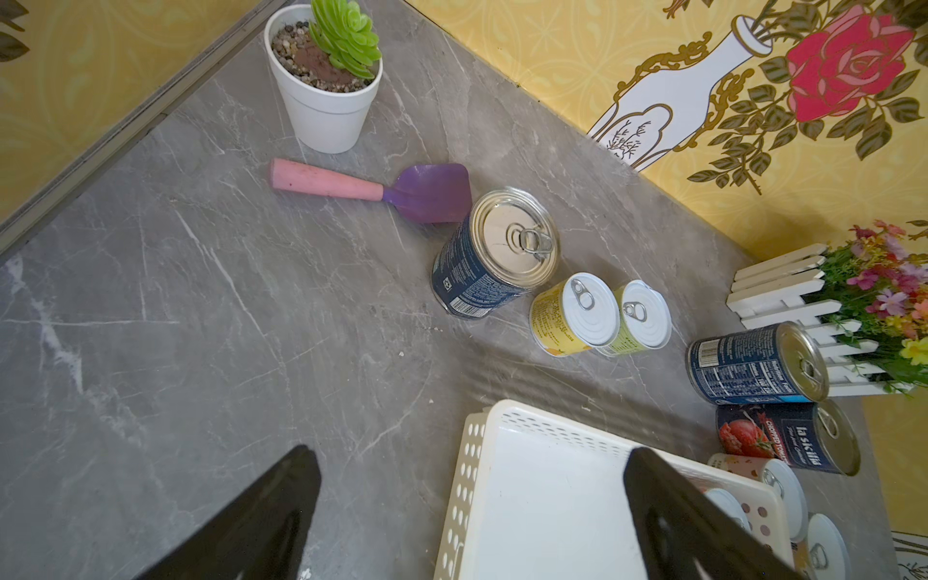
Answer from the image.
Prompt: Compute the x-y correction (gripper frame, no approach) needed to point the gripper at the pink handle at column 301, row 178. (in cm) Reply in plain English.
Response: The alignment correction needed for the pink handle at column 301, row 178 in the gripper frame is 14.9 centimetres to the left and 3.4 centimetres up.

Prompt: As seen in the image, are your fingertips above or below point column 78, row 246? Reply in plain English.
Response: The fingertips appear below point column 78, row 246 in the image.

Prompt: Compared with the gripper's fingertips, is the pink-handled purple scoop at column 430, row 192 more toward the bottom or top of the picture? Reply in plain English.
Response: The pink-handled purple scoop at column 430, row 192 is nearer the top of the picture than the gripper's fingertips.

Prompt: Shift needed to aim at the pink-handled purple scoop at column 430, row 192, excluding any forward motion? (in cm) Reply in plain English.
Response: The sideways and vertical offset from the gripper's axis to the pink-handled purple scoop at column 430, row 192 is 4.0 centimetres to the left and 0.7 centimetres up.

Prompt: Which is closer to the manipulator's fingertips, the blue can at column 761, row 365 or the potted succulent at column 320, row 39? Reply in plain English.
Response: Given the blue can at column 761, row 365 and the potted succulent at column 320, row 39, the closer one to the gripper is the potted succulent.

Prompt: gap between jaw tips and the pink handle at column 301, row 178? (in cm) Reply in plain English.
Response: The pink handle at column 301, row 178 sits 28.3 centimetres from the gripper's fingertips.

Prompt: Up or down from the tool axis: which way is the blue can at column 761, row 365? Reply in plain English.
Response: In the end effector's frame, pointing straight at the blue can at column 761, row 365 requires the gripper to move down.

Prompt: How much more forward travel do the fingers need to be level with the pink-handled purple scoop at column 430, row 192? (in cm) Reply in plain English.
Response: Along where the gripper points, the separation between its tips and the pink-handled purple scoop at column 430, row 192 is 30.5 centimetres.

